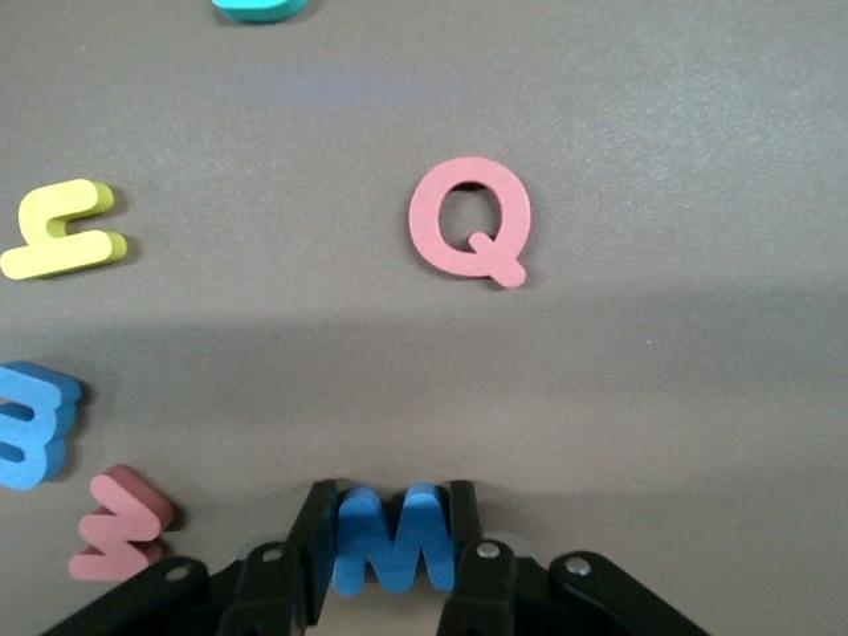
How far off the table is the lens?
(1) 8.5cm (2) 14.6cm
2
